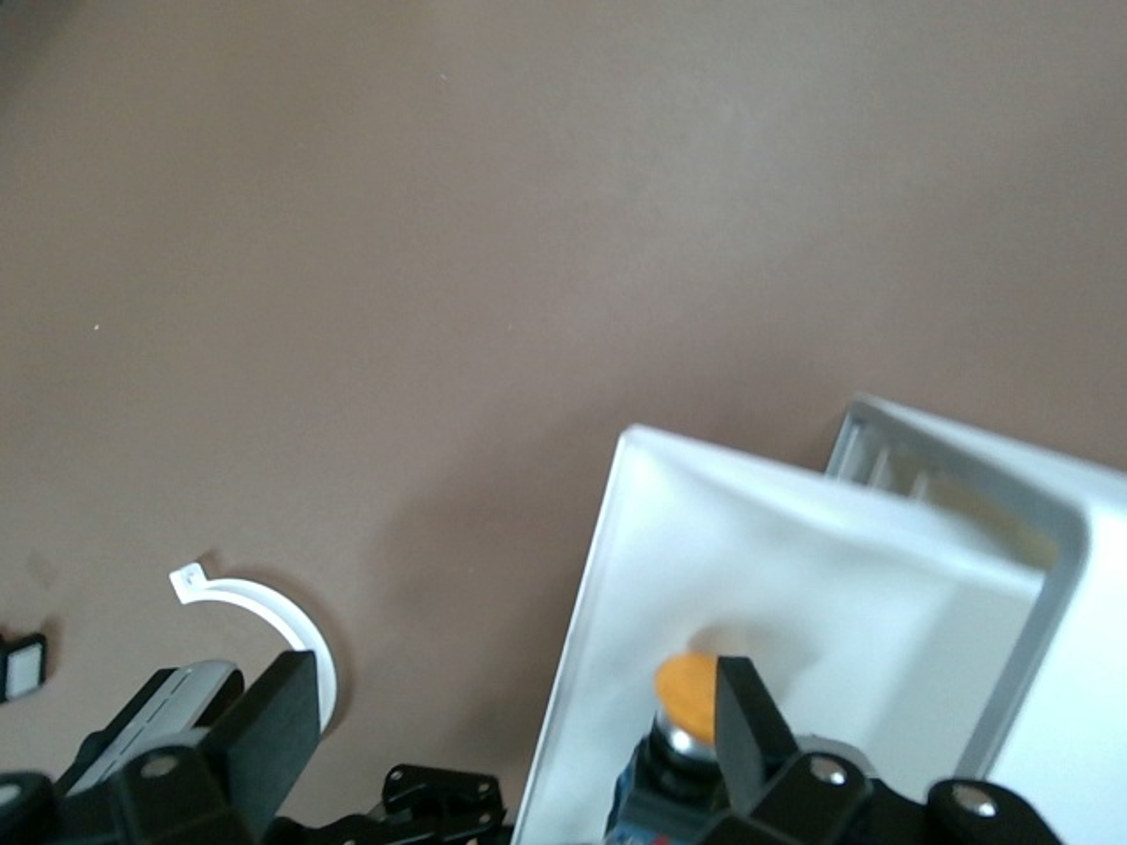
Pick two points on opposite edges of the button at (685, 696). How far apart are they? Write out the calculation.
True size ≈ 2.8 cm
Endpoints: (685, 653), (685, 731)
Apparent size = 731 - 653 = 78 px
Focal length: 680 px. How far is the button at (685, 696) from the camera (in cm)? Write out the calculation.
Depth = focal length * true size / apparent size = 680 * 2.8 / 78 = 24.4 cm
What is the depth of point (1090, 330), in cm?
39.9
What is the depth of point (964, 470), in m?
0.245
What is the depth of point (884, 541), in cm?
21.6
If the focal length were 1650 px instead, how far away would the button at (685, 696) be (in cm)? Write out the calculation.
Depth = focal length * true size / apparent size = 1650 * 2.8 / 78 = 59.2 cm
